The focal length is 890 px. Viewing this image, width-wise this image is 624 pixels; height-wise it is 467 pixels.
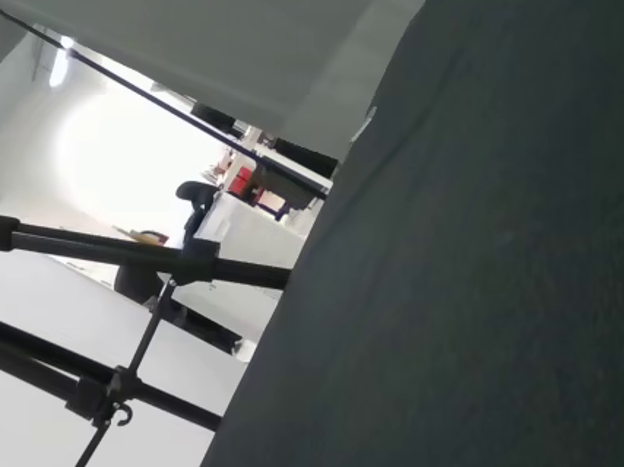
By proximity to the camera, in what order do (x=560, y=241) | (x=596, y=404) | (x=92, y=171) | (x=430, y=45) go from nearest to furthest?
1. (x=596, y=404)
2. (x=560, y=241)
3. (x=430, y=45)
4. (x=92, y=171)

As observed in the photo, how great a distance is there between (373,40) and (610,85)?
1.31 metres

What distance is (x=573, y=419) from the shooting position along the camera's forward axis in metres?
0.20

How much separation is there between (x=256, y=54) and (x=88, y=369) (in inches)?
33.99

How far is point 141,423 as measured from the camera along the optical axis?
7.144ft

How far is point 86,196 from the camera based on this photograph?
297.73 inches

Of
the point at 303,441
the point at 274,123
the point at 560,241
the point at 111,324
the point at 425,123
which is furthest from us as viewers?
the point at 111,324

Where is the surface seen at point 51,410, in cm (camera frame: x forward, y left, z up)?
(203.8, 58.7, -40.1)

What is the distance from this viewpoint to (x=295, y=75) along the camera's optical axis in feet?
5.58

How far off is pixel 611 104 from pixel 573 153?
0.75 inches

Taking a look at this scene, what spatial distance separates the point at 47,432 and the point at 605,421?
196.7cm

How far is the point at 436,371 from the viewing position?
0.29 m

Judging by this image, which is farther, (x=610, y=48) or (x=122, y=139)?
(x=122, y=139)

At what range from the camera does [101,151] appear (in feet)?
24.81

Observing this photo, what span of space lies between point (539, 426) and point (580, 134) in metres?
0.11

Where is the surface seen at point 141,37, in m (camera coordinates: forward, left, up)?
(1.750, 0.336, 0.387)

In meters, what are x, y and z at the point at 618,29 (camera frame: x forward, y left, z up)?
(0.308, -0.106, 0.071)

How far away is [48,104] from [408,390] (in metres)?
7.63

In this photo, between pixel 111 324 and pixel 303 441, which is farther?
pixel 111 324

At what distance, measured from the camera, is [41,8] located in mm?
1780

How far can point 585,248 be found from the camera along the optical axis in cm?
24.0

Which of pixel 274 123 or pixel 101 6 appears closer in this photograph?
pixel 101 6

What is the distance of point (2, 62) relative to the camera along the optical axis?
7092 mm
